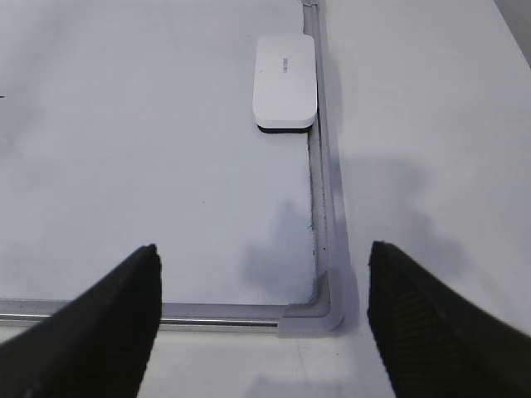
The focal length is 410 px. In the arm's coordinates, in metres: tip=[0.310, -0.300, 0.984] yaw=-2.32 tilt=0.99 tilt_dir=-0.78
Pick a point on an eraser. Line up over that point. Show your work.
Eraser: at (284, 79)
Where the gripper would land: (242, 368)
Offset right in the image ≈ 0.036 m
Offset up in the image ≈ 0.258 m
Image right, in the arm's axes = (cos(yaw), sin(yaw)) = (cos(-2.32), sin(-2.32)) = (-0.681, -0.732)
Image up, in the arm's axes = (-sin(yaw), cos(yaw)) = (0.732, -0.681)
Move = offset right × image right + offset up × image up = 0.036 × (-0.681, -0.732) + 0.258 × (0.732, -0.681) = (0.164, -0.202) m
Target = tip + move = (0.310, -0.300) + (0.164, -0.202) = (0.474, -0.502) m
Distance to move = √(0.164² + (-0.202)²) = 0.260 m
Lined up before moving (within 0.02 m)? 0.260 ≥ 0.02, so no
